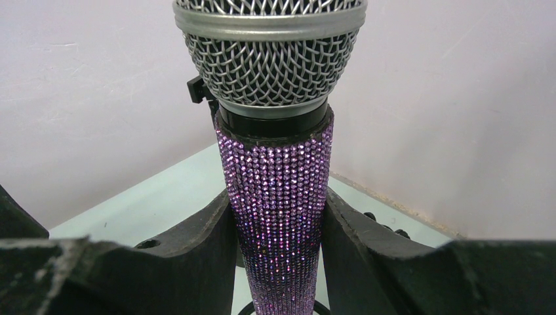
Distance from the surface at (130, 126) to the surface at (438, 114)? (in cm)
approx 67.4 centimeters

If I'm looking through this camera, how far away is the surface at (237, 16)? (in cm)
That's 6.1 centimeters.

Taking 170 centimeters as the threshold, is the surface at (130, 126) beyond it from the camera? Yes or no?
no

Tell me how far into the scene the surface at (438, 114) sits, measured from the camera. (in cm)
Somewhere near 42.5 centimeters.

